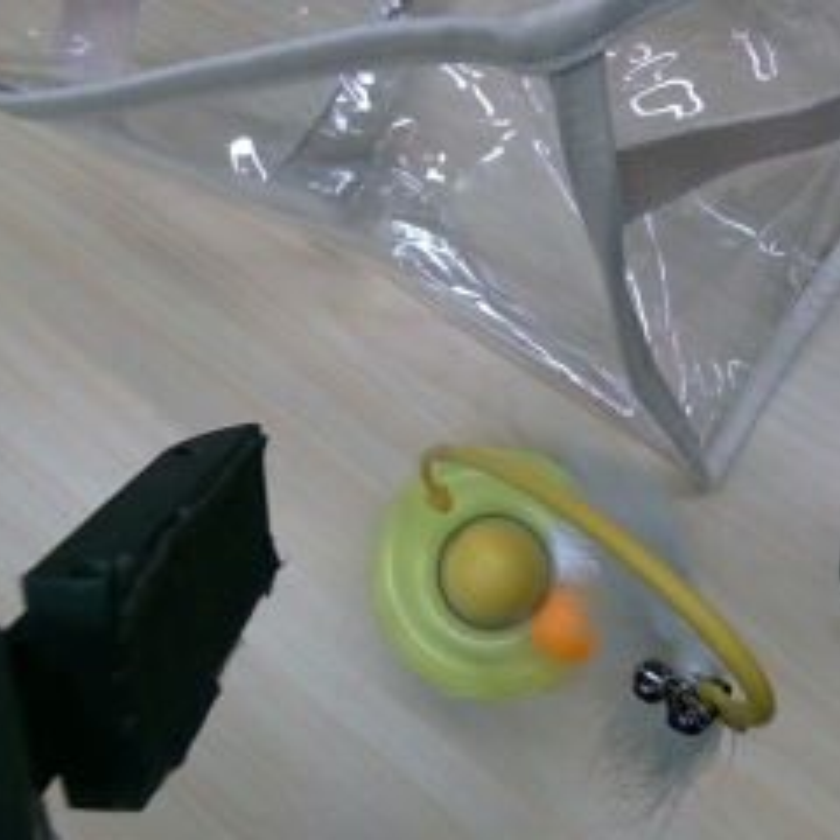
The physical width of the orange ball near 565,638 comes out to 19 millimetres.
